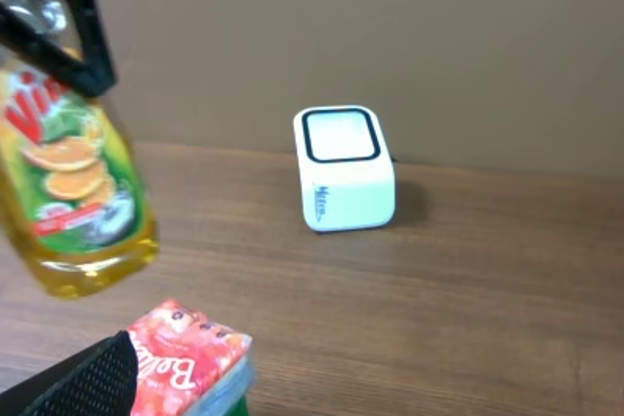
[request] How long is a straight line from the fingertips to the yellow bottle (centimetres)?
[reply] 17.9 centimetres away.
